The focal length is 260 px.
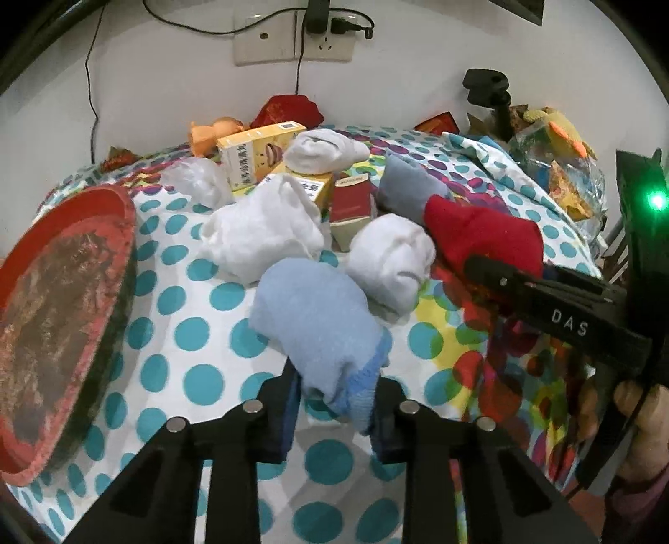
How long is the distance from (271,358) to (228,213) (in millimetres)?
89

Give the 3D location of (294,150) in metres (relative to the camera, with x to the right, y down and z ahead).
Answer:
(-0.028, -0.109, 0.180)

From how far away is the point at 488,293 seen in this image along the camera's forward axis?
0.16 m

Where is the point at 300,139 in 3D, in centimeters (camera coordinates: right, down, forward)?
(-2.4, -12.2, 18.4)

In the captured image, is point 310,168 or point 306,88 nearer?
point 310,168

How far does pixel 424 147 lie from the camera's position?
12.74 inches

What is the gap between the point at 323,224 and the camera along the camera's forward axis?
0.662ft

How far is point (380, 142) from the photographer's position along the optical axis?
1.048 feet

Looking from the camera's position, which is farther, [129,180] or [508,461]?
[129,180]

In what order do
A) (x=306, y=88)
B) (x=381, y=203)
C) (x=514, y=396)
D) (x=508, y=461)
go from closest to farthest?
(x=508, y=461)
(x=514, y=396)
(x=381, y=203)
(x=306, y=88)

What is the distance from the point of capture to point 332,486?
0.319 ft

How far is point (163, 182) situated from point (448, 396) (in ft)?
0.85

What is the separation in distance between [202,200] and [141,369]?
14.5 cm

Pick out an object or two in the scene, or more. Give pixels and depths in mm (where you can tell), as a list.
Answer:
- white sock (389, 259): 132 mm
- red tray (62, 318)
- blue sock (317, 318): 103 mm

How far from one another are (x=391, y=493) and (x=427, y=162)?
1.134 feet

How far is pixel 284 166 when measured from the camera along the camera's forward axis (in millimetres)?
199

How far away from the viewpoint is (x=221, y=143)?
0.19 metres

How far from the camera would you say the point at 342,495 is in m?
0.09
